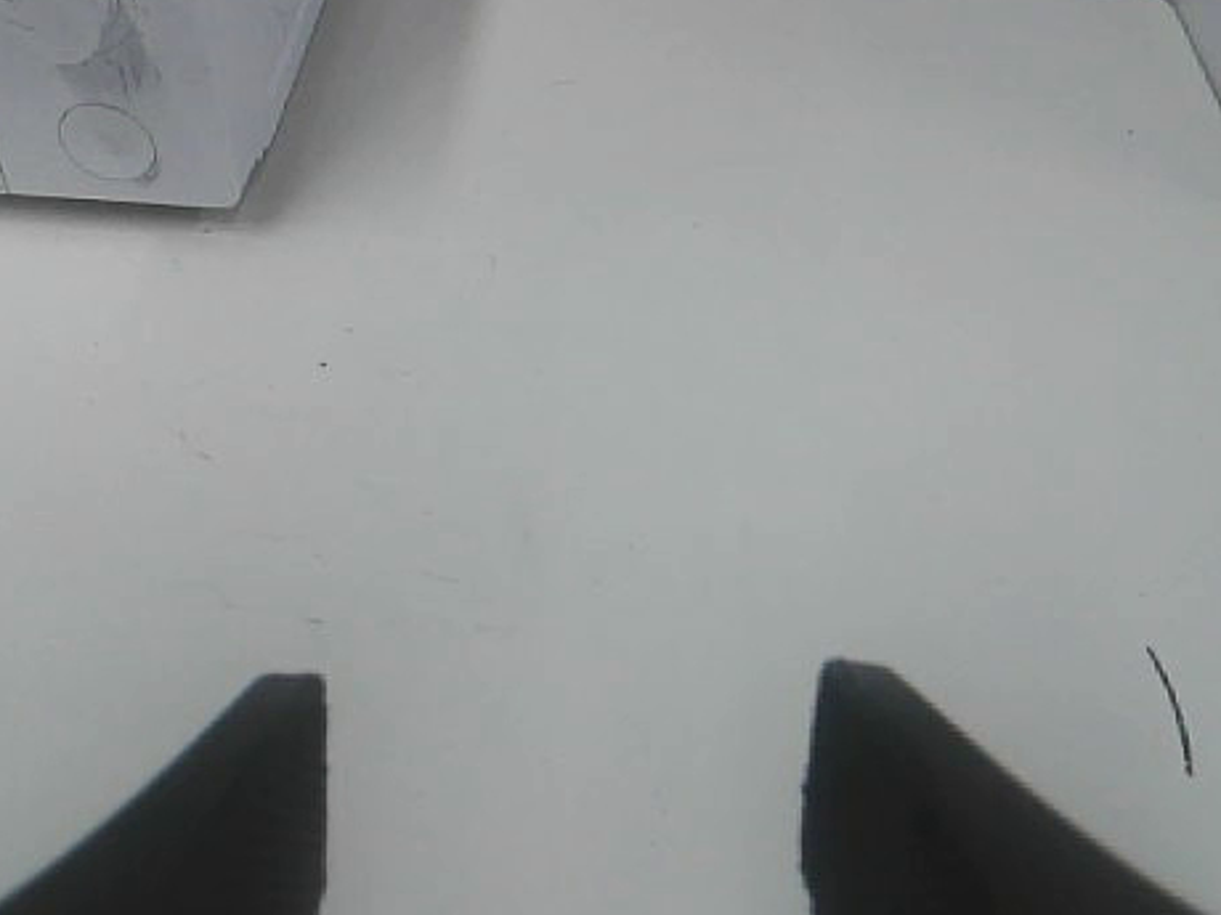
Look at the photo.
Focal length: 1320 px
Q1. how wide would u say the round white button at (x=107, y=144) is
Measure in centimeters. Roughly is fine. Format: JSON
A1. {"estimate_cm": 3}

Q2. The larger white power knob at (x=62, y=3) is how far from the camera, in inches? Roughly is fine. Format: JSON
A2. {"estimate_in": 17}

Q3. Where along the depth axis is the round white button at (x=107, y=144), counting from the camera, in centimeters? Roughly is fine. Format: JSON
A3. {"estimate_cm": 51}

